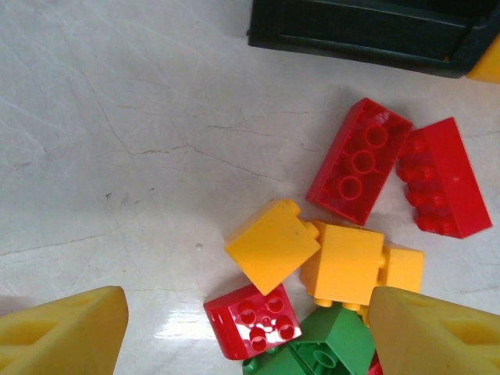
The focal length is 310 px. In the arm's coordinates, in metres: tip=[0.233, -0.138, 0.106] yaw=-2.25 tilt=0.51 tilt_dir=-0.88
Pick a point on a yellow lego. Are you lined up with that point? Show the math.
Yellow lego: at (273, 244)
Spot straight below the gripper: (233, 264)
Offset right in the picture: about 0.020 m
Offset up in the picture: about 0.010 m
Picture right, in the arm's axes = (cos(yaw), sin(yaw)) = (cos(-2.25), sin(-2.25)) = (-0.628, -0.778)
Picture up, in the arm's axes = (-sin(yaw), cos(yaw)) = (0.778, -0.628)
Move = offset right * picture right + offset up * picture up = 0.020 * (-0.628, -0.778) + 0.010 * (0.778, -0.628) = (-0.005, -0.022) m
Goal = tip + move = (0.233, -0.138) + (-0.005, -0.022) = (0.228, -0.160) m
Distance to move = sqrt((-0.005)^2 + (-0.022)^2) = 0.023 m
Lined up (within 0.02 m)? 0.023 >= 0.02, so no
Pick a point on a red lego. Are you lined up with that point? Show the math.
Red lego: at (362, 156)
Spot straight below the gripper: (233, 264)
Offset right in the picture: about 0.072 m
Offset up in the picture: about 0.056 m
Picture right, in the arm's axes = (cos(yaw), sin(yaw)) = (cos(-2.25), sin(-2.25)) = (-0.628, -0.778)
Picture up, in the arm's axes = (-sin(yaw), cos(yaw)) = (0.778, -0.628)
Move = offset right * picture right + offset up * picture up = 0.072 * (-0.628, -0.778) + 0.056 * (0.778, -0.628) = (-0.002, -0.091) m
Goal = tip + move = (0.233, -0.138) + (-0.002, -0.091) = (0.231, -0.229) m
Distance to move = sqrt((-0.002)^2 + (-0.091)^2) = 0.091 m
Lined up (within 0.02 m)? 0.091 >= 0.02, so no
